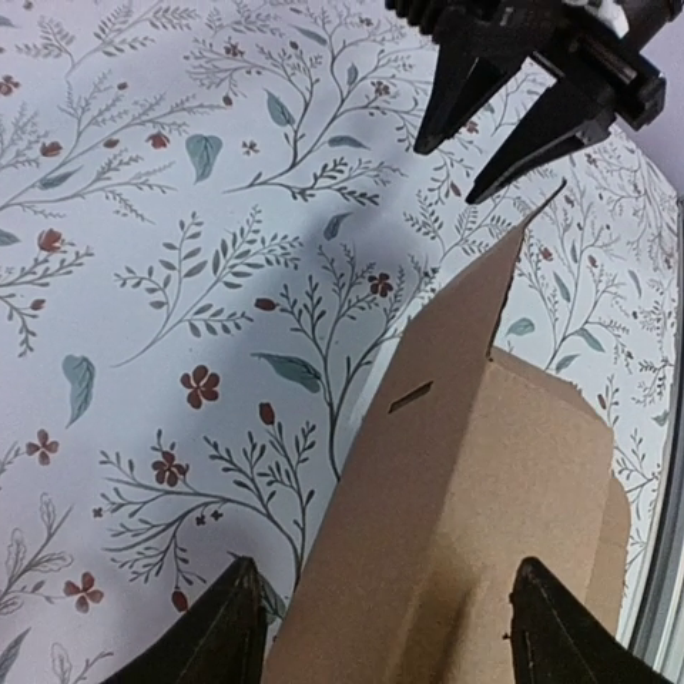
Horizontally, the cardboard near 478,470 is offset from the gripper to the right.
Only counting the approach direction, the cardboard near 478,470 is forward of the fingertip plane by 0.03m.
